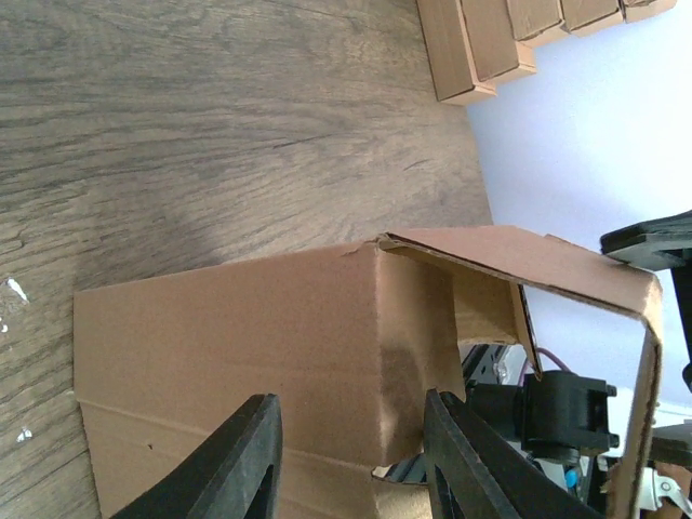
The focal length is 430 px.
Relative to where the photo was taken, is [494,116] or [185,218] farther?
[494,116]

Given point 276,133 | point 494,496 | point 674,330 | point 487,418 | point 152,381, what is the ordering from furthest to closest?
point 674,330 > point 487,418 > point 276,133 > point 152,381 > point 494,496

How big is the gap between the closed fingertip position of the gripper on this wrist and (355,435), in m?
0.004

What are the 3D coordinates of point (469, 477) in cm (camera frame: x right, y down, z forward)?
(1.9, 3.3, 6.6)

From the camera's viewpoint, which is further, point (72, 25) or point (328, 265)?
point (72, 25)

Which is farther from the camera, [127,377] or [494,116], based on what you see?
[494,116]

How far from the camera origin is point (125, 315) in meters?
0.17

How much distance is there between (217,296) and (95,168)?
140 millimetres

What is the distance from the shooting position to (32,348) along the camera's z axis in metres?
0.19

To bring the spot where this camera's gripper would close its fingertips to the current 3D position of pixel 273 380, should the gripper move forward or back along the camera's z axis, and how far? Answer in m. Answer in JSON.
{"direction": "forward", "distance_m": 0.018}

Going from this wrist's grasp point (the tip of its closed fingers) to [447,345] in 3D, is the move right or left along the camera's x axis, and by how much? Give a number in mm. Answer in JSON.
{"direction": "right", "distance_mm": 27}

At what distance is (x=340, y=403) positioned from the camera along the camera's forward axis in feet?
0.32

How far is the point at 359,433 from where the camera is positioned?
3.68 inches

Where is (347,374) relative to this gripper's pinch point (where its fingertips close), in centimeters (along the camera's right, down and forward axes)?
(-0.1, -0.9, 0.2)

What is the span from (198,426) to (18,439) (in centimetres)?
10.8

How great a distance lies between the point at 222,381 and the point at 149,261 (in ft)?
0.45

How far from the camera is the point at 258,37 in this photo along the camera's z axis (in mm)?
321

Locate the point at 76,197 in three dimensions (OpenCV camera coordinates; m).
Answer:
(-0.137, -0.033, 0.210)

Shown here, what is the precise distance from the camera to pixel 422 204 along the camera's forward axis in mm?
495

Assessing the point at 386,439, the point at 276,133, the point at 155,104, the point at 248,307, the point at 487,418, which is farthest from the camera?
the point at 487,418

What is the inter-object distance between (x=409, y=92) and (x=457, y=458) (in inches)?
19.48

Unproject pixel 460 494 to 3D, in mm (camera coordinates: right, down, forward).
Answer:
(19, 40, 72)

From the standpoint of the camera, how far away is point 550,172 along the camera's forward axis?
0.65 m

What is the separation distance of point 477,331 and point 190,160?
0.20 meters

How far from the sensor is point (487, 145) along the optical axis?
686mm

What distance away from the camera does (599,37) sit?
55.6 cm

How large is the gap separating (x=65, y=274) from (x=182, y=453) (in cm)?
11.5
